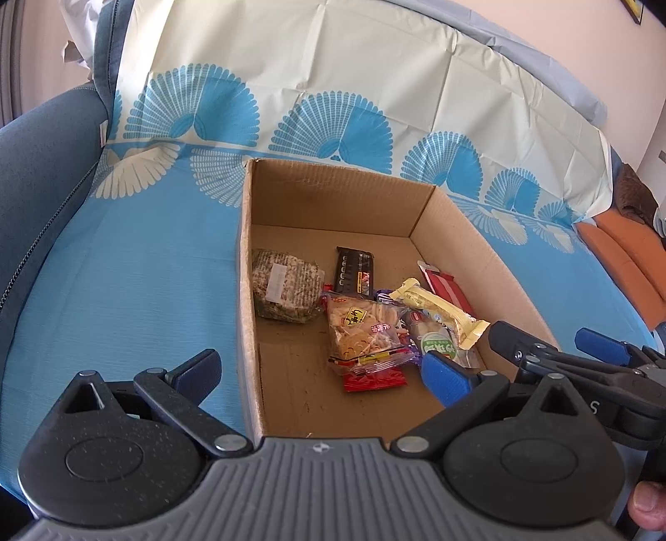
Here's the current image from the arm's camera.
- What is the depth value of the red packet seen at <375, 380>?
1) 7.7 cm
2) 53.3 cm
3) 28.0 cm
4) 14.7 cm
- 3
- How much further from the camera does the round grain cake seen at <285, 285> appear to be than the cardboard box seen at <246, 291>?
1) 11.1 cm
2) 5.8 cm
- 1
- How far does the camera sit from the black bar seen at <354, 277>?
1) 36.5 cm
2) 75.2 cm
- 1
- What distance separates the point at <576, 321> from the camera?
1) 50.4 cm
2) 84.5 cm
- 1
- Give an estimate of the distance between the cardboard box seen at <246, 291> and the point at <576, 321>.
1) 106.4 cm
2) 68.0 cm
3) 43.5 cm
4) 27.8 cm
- 2
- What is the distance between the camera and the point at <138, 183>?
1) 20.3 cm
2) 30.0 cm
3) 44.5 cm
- 3
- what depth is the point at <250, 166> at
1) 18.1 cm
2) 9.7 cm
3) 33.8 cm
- 3
